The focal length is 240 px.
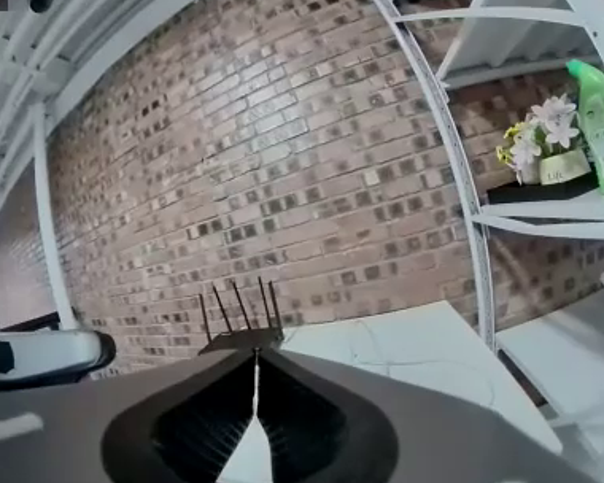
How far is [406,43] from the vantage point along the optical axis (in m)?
0.624

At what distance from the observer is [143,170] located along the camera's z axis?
954 millimetres

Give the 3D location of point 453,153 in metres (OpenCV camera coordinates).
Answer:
(0.457, -0.253, 0.648)

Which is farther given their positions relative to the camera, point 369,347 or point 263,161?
point 263,161

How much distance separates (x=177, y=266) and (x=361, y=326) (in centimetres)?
78.6

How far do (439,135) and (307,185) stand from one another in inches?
18.30

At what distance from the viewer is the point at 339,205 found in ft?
2.620

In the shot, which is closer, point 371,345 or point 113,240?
point 371,345

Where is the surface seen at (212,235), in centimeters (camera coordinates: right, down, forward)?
(-35.7, -2.1, 91.1)

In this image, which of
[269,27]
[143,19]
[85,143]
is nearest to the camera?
[269,27]

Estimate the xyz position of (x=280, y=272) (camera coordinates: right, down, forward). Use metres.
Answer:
(-0.077, 0.113, 0.867)

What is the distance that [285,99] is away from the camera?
0.788 metres

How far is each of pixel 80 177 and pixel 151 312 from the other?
0.986 meters

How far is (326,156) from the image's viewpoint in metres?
0.787

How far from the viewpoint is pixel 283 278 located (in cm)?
86.7

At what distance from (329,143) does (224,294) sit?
2.288 feet

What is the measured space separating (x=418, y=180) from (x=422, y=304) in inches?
15.81

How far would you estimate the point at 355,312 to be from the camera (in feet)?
2.705

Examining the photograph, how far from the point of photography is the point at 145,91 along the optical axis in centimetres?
90.6

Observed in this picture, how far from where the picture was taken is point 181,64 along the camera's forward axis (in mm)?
849

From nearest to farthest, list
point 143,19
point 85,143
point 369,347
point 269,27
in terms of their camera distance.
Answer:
point 369,347, point 269,27, point 143,19, point 85,143

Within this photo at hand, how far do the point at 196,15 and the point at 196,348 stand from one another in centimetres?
161.1

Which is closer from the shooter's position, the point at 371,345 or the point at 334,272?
the point at 371,345
